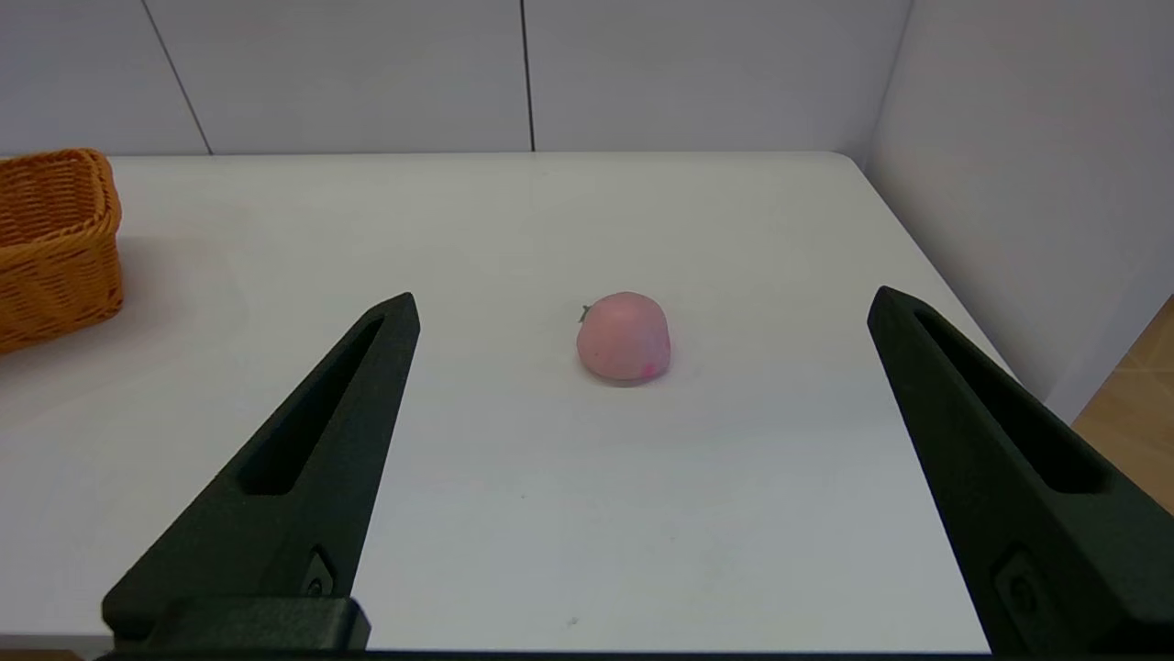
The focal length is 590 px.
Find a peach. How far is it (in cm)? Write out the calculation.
Position in the image: (624, 337)
Edges: (577, 338), (670, 338)
Span in the image = 670 - 577 = 93 px
Actual span ≈ 6.2 cm
Distance from the camera = focal length · actual span / span in the image = 590 · 6.2 / 93 = 39.3 cm
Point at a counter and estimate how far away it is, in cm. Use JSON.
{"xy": [550, 514], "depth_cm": 32.8}
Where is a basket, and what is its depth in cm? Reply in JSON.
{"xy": [55, 240], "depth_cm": 42.0}
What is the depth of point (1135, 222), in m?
0.36
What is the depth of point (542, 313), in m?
0.47
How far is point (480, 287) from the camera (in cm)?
50.4
